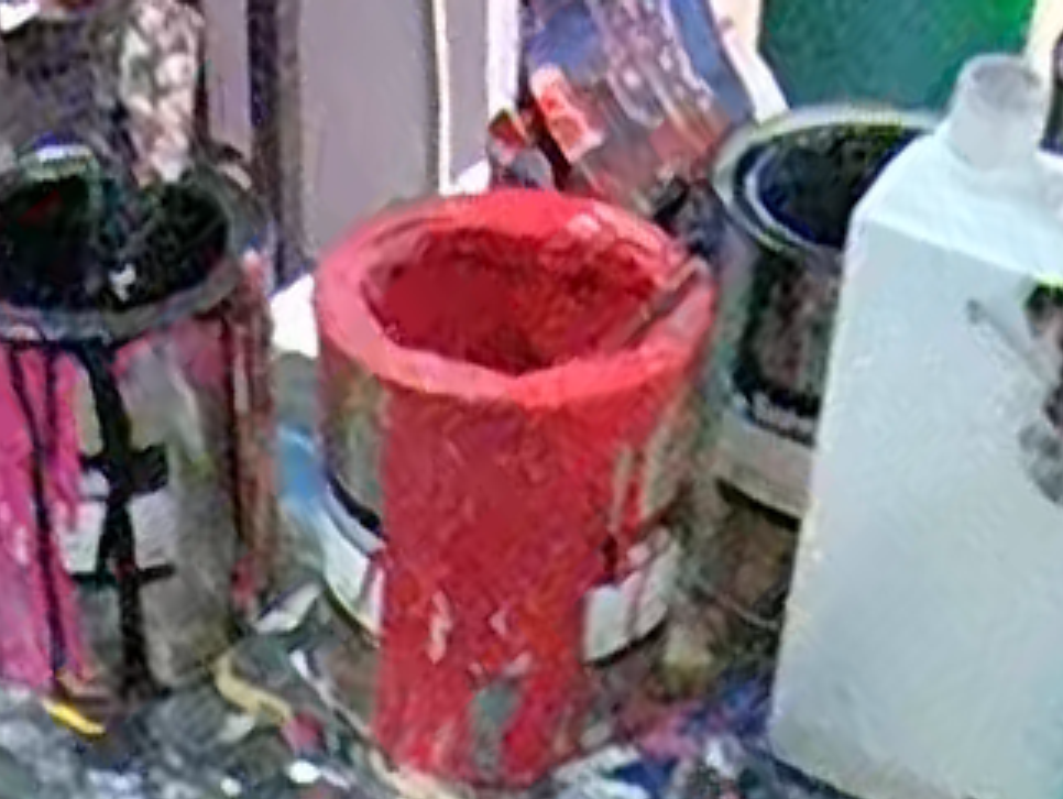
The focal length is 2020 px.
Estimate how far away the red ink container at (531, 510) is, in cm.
60.4
